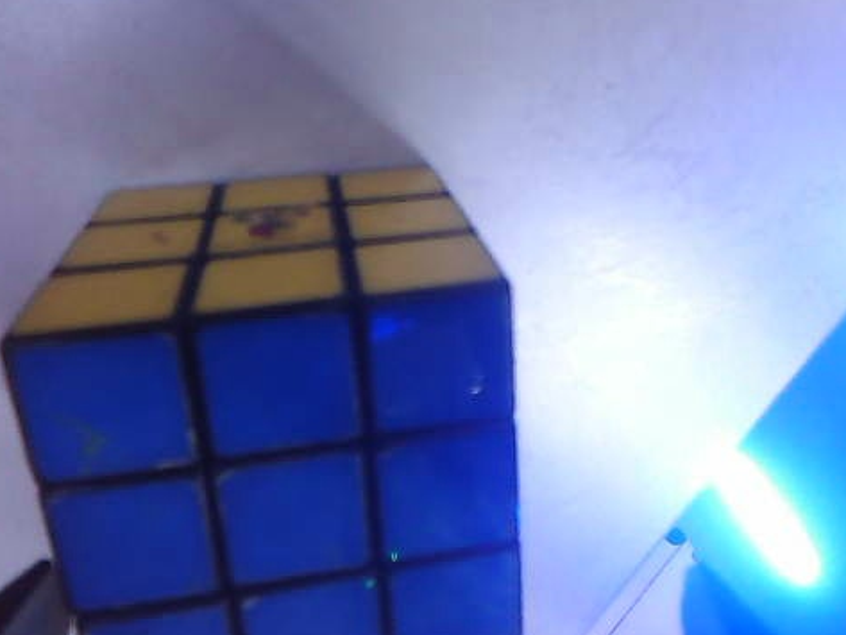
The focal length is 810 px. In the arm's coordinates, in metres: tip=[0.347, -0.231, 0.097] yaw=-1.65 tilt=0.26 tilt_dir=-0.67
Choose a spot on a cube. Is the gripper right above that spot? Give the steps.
Cube: at (262, 371)
Spot straight below the gripper: (366, 520)
Offset right in the picture ≈ -0.013 m
Offset up in the picture ≈ 0.023 m
Picture right, in the arm's axes = (cos(yaw), sin(yaw)) = (cos(-1.65), sin(-1.65)) = (-0.079, -0.997)
Picture up, in the arm's axes = (-sin(yaw), cos(yaw)) = (0.997, -0.079)
Move = offset right * picture right + offset up * picture up = -0.013 * (-0.079, -0.997) + 0.023 * (0.997, -0.079) = (0.024, 0.011) m
Target = tip + move = (0.347, -0.231) + (0.024, 0.011) = (0.371, -0.220) m
Distance to move = sqrt(0.024^2 + 0.011^2) = 0.026 m
Lined up (within 0.02 m)? 0.026 >= 0.02, so no
